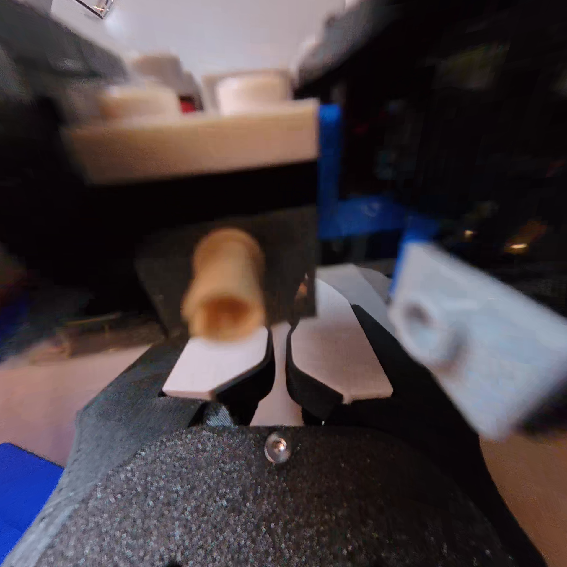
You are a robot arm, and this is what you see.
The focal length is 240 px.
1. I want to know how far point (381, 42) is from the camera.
Around 2.7 cm.
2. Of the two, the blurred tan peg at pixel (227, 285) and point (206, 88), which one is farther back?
Point (206, 88) lies farther out.
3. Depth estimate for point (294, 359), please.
About 7.2 cm.
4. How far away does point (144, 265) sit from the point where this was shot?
It's 3.5 cm away.
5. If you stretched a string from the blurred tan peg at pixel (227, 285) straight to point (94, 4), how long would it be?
It comes to 33.3 cm.
